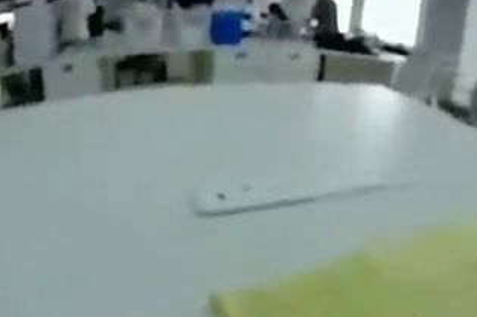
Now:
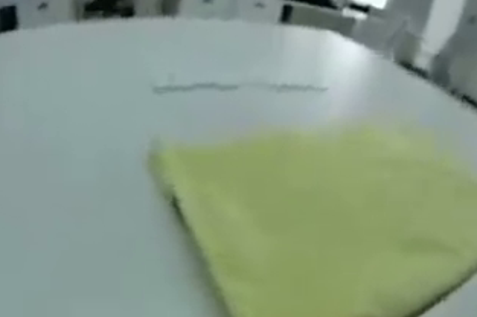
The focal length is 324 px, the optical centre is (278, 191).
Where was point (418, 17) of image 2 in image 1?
[452, 52]
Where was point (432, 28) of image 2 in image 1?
[465, 60]
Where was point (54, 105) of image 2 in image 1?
[63, 248]
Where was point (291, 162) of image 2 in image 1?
out of view
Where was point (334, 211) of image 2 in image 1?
out of view
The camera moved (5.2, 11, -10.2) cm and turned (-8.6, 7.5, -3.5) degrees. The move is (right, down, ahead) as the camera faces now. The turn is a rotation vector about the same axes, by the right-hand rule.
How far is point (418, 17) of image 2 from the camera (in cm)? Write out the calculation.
In image 1: (452, 52)
Lens distortion: too large to triangulate
Depth by eye ≈ 353.2 cm
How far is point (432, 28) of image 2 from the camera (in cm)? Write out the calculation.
In image 1: (465, 60)
Lens distortion: too large to triangulate
Depth by eye ≈ 347.5 cm
